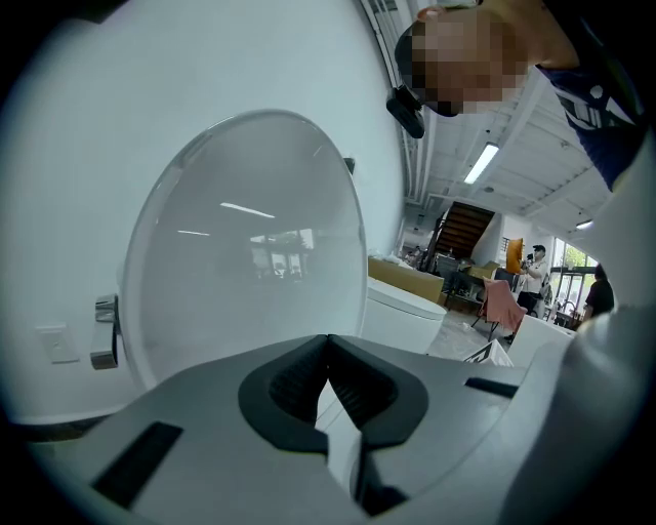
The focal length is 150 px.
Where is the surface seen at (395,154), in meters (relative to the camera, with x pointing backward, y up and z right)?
(-1.859, 1.521, 0.976)

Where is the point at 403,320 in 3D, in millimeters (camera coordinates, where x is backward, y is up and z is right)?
(-793, -342, 432)

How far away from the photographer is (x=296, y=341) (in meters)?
0.093

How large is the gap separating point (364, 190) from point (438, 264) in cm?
341.9

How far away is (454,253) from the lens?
3.852 m

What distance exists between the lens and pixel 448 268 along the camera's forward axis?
3299 millimetres

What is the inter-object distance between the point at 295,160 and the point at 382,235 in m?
2.314

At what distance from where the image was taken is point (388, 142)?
1516 millimetres

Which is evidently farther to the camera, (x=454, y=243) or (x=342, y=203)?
(x=454, y=243)

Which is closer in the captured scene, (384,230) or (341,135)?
(341,135)

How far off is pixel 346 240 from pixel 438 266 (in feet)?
13.788

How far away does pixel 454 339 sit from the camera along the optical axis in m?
1.512

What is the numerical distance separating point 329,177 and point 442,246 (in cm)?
516.6

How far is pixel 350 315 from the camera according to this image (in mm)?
318

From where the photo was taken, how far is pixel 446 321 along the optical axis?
216.6 cm

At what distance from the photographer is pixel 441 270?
11.108 feet

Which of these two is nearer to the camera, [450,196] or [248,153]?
[248,153]

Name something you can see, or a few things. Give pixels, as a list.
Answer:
- chrome handle [104, 333]
